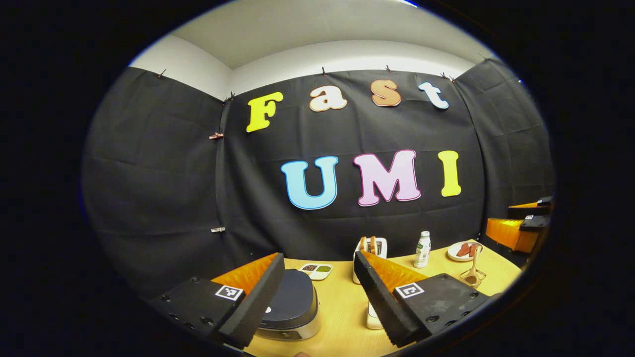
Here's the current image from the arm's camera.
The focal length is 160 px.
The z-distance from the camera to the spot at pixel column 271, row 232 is 0.903 meters.
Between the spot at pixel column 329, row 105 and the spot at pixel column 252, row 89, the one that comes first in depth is the spot at pixel column 329, row 105.
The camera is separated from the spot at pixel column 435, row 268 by 0.438 meters.
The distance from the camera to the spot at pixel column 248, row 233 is 0.932 meters.
